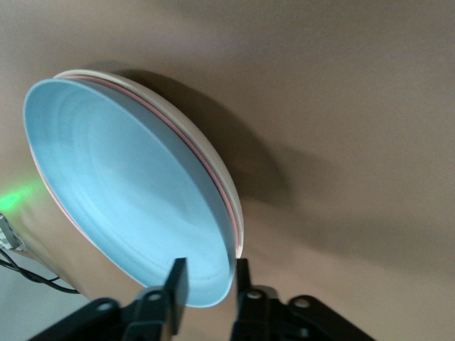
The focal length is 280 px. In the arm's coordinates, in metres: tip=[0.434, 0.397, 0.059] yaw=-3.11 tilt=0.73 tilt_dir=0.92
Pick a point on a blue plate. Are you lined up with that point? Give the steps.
Blue plate: pixel (131, 186)
Where the gripper would land if it went straight down: (254, 207)
Gap right in the image ≈ -0.101 m
Gap up in the image ≈ -0.004 m
Image right, in the arm's axes = (cos(yaw), sin(yaw)) = (cos(-3.11), sin(-3.11)) = (-1.000, -0.032)
Image up, in the arm's axes = (-sin(yaw), cos(yaw)) = (0.032, -1.000)
Move = gap right * image right + gap up * image up = -0.101 * (-1.000, -0.032) + (-0.004) * (0.032, -1.000) = (0.101, 0.007) m
New position = tip + move = (0.434, 0.397) + (0.101, 0.007) = (0.535, 0.404) m
Distance to move = sqrt(0.101^2 + 0.007^2) = 0.101 m
Lined up (within 0.02 m)? 0.101 >= 0.02, so no
